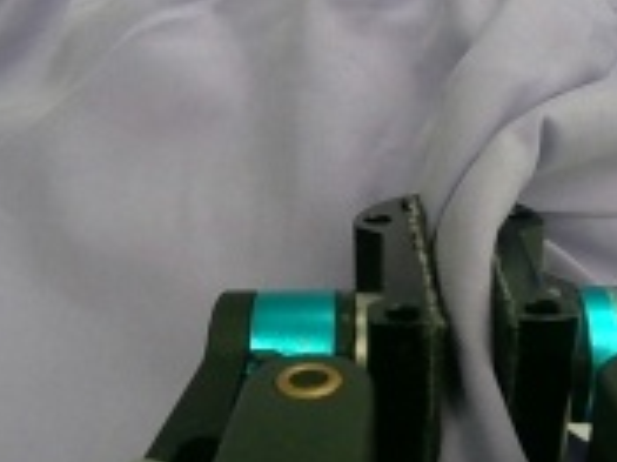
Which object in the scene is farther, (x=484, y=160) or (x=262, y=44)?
(x=262, y=44)

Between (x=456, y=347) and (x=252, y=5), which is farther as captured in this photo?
(x=252, y=5)

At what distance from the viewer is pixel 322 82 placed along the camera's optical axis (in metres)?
0.137

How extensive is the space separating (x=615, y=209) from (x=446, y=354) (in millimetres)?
45

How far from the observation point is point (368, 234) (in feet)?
0.333

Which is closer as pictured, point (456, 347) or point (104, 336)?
point (456, 347)

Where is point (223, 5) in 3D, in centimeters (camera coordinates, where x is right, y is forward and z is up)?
(-1.6, 16.1, 4.5)

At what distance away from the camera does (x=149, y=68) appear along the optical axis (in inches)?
6.19

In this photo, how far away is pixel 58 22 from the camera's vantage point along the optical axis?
0.176m

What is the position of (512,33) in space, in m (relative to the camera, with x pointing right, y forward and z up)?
(0.031, 0.117, 0.030)

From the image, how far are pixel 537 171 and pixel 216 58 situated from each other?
0.073 metres

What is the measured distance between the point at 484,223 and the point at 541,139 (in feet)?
0.058

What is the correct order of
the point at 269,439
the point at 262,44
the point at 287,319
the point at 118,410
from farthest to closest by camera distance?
1. the point at 262,44
2. the point at 118,410
3. the point at 287,319
4. the point at 269,439

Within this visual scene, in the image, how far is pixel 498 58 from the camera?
11.4 cm

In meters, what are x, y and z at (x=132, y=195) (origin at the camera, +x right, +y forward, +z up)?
(-0.032, 0.145, 0.006)

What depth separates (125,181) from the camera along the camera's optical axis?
14.7cm

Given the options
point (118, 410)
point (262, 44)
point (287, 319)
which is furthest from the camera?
point (262, 44)

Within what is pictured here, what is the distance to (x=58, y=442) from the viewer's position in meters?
0.125

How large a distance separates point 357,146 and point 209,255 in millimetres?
31

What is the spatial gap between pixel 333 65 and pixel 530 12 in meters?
0.036

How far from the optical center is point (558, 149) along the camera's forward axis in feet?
0.348

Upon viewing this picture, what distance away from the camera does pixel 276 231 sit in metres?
0.128
